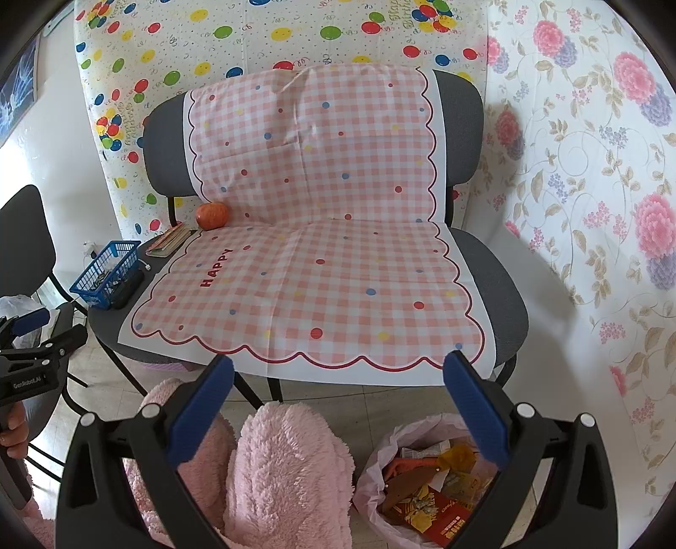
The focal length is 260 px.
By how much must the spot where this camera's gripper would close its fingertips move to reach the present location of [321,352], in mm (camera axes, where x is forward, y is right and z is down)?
(182, -20, 46)

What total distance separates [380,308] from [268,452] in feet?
0.771

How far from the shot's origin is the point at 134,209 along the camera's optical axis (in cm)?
66.4

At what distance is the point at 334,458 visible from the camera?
9.98 inches

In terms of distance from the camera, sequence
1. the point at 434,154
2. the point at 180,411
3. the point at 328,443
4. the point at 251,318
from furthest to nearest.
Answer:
the point at 434,154 > the point at 251,318 > the point at 328,443 > the point at 180,411

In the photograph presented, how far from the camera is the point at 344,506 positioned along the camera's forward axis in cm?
22.3

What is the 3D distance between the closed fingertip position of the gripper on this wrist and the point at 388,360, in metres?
0.188

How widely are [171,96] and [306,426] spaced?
80.1 centimetres

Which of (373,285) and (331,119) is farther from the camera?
(331,119)

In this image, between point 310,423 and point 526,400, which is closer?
point 310,423

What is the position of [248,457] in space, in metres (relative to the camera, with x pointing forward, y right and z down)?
(0.240, -0.102, 0.199)

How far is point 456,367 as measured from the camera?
9.3 centimetres

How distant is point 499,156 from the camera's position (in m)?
0.582

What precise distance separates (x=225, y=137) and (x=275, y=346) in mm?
458

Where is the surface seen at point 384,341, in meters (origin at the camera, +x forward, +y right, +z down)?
(0.314, 0.059, 0.069)

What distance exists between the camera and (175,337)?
31.7 centimetres

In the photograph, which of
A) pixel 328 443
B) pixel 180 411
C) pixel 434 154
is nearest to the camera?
pixel 180 411

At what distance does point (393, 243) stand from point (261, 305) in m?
0.270

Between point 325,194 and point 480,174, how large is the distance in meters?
0.540

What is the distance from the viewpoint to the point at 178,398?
69 mm

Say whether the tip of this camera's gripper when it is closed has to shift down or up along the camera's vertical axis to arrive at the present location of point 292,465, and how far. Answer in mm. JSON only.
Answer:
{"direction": "down", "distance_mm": 156}

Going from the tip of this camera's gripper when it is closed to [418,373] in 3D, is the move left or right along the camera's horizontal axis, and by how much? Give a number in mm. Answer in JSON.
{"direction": "right", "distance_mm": 97}

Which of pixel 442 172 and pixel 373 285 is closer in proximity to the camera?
pixel 373 285

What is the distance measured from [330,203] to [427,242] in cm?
22.9

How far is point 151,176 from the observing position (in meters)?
0.513

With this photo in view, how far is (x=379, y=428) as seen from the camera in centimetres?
64.3

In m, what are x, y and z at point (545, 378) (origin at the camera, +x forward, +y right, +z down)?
(0.478, 0.536, 0.240)
